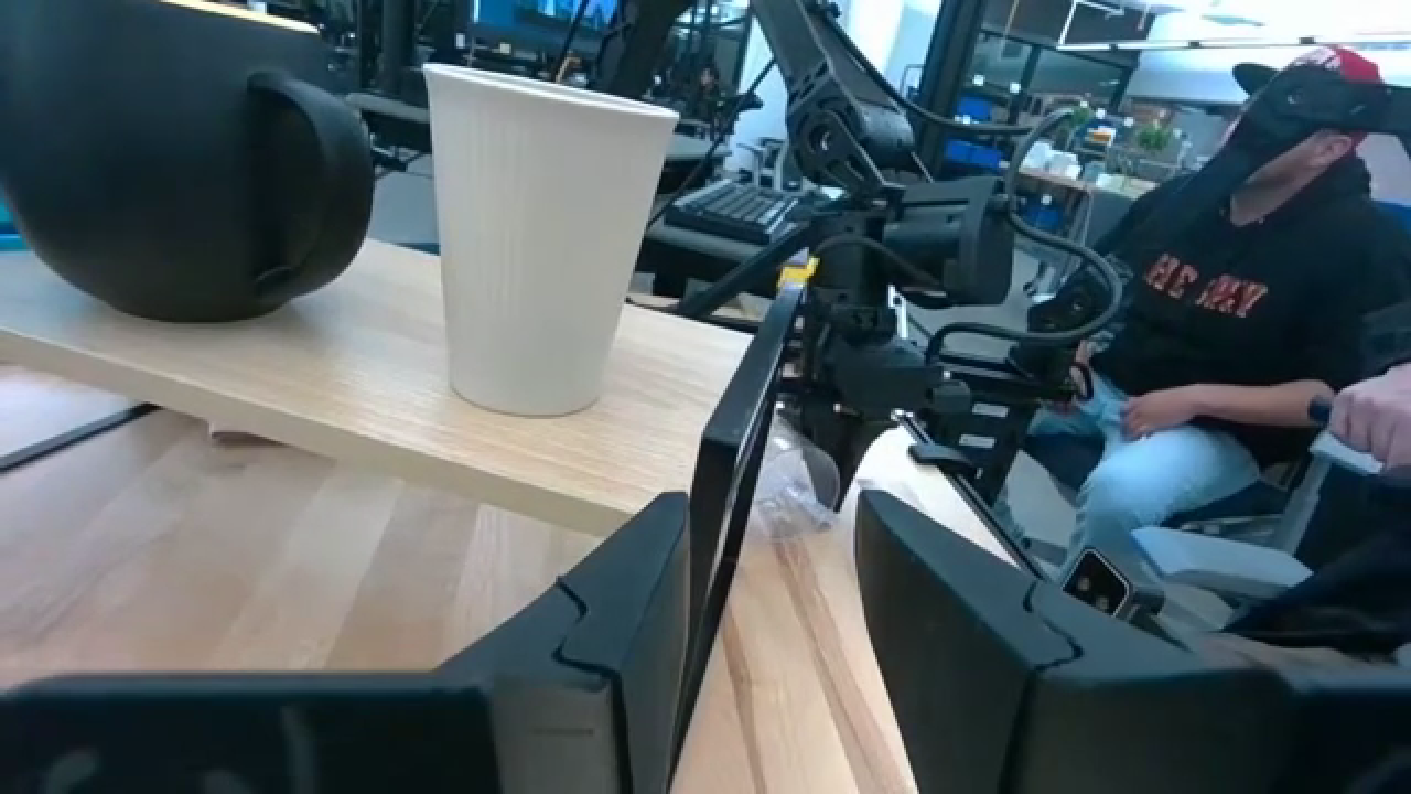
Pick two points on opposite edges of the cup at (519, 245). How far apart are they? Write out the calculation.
Actual span ≈ 10.8 cm
Edge pixels: (487, 406), (552, 84)
Apparent span = √((552 − 487)² + (406 − 84)²) = 328 px
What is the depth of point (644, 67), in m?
0.615
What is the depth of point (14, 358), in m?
0.237
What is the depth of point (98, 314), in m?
0.255
